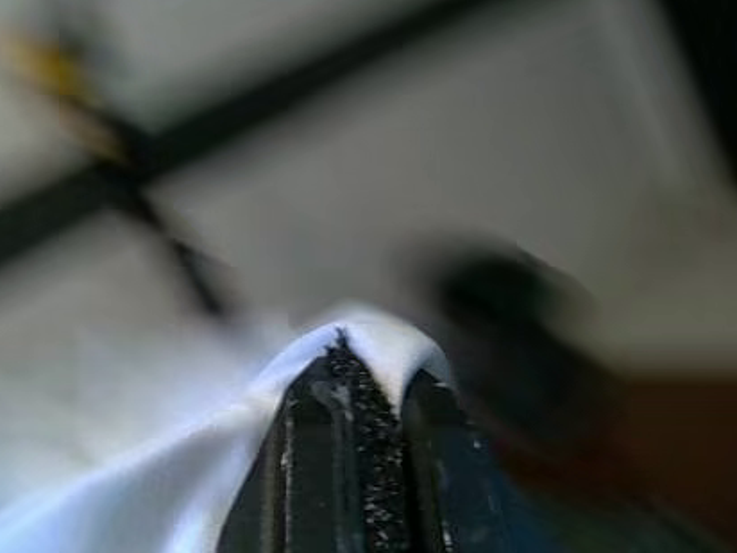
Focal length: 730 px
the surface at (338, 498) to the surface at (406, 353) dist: 3.6 centimetres
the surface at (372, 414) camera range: 8.8 centimetres
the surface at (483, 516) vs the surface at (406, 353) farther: the surface at (406, 353)
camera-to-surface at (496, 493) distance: 7.9 centimetres
